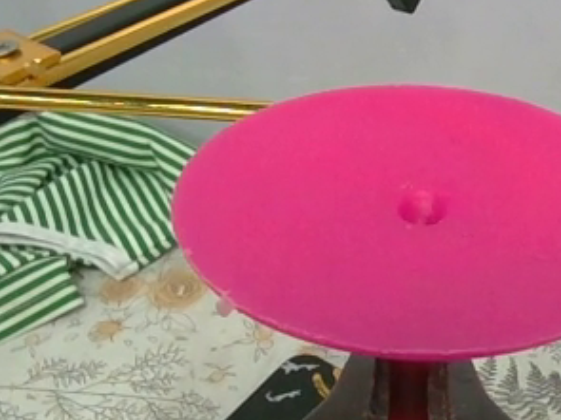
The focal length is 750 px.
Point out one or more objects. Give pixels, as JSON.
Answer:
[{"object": "pink glass", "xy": [415, 219]}]

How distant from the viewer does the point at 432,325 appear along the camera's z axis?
0.314ft

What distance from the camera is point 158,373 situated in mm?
471

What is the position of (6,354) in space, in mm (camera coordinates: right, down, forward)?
(-172, 93, 506)

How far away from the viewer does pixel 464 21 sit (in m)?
0.491

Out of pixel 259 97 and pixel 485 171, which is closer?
pixel 485 171

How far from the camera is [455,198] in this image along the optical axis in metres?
0.115

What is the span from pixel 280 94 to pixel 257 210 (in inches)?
18.43

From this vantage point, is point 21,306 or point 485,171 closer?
point 485,171

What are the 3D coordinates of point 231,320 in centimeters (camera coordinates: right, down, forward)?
(-3.1, 7.3, 49.7)

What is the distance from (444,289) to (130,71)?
0.535m

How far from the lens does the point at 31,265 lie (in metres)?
0.525

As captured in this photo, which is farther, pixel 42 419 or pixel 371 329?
pixel 42 419

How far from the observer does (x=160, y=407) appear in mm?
451

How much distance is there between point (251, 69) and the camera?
0.569 m

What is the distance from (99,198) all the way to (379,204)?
0.511 m

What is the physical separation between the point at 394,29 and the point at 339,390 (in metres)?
0.434

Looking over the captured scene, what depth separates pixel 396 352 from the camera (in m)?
0.093
